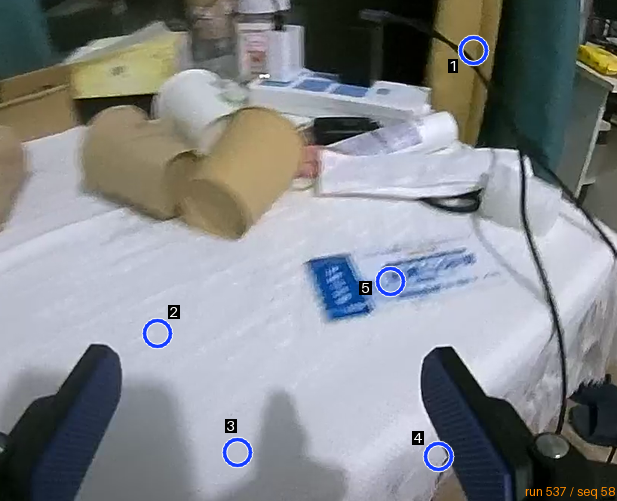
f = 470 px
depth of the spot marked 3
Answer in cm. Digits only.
19.9

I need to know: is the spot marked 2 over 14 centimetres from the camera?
yep

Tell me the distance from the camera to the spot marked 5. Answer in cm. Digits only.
28.5

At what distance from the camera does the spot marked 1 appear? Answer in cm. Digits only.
80.6

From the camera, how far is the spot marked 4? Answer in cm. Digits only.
23.3

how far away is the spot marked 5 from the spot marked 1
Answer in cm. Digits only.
71.6

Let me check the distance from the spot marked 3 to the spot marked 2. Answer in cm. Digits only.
8.9

